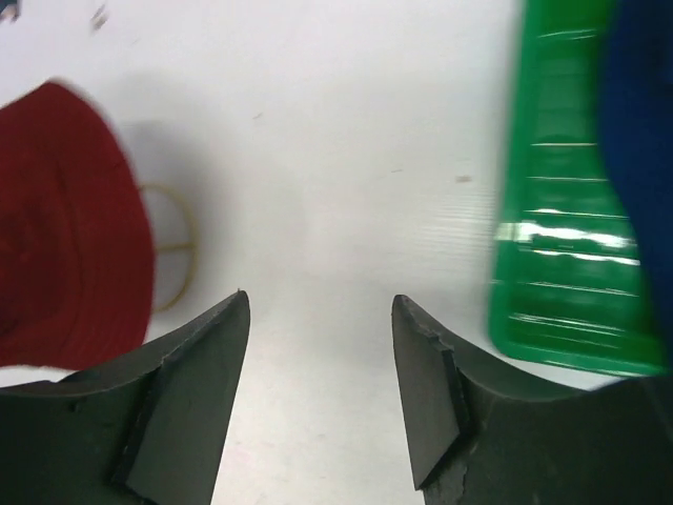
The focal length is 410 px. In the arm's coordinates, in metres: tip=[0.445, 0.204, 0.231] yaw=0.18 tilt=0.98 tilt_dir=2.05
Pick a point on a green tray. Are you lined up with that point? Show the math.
Green tray: pixel (569, 300)
Where the gripper would land if it went straight down: (430, 285)
Gap right in the image ~ 0.103 m
Gap up in the image ~ -0.010 m
Image right, in the arm's axes = (cos(yaw), sin(yaw)) = (cos(0.18), sin(0.18)) = (0.984, 0.179)
Image up, in the arm's axes = (-sin(yaw), cos(yaw)) = (-0.179, 0.984)
Move = gap right * image right + gap up * image up = 0.103 * (0.984, 0.179) + (-0.010) * (-0.179, 0.984) = (0.103, 0.009) m
New position = tip + move = (0.445, 0.204) + (0.103, 0.009) = (0.548, 0.213) m
Length of the move = sqrt(0.103**2 + 0.009**2) = 0.103 m
Lined up (within 0.02 m)? 0.103 >= 0.02, so no
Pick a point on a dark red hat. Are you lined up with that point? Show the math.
Dark red hat: pixel (76, 236)
Where the gripper would land if it went straight down: (430, 285)
Gap right in the image ~ -0.210 m
Gap up in the image ~ 0.035 m
Image right, in the arm's axes = (cos(yaw), sin(yaw)) = (cos(0.18), sin(0.18)) = (0.984, 0.179)
Image up, in the arm's axes = (-sin(yaw), cos(yaw)) = (-0.179, 0.984)
Move = gap right * image right + gap up * image up = -0.210 * (0.984, 0.179) + 0.035 * (-0.179, 0.984) = (-0.213, -0.003) m
New position = tip + move = (0.445, 0.204) + (-0.213, -0.003) = (0.232, 0.201) m
Length of the move = sqrt((-0.213)**2 + (-0.003)**2) = 0.213 m
Lined up (within 0.02 m)? 0.213 >= 0.02, so no
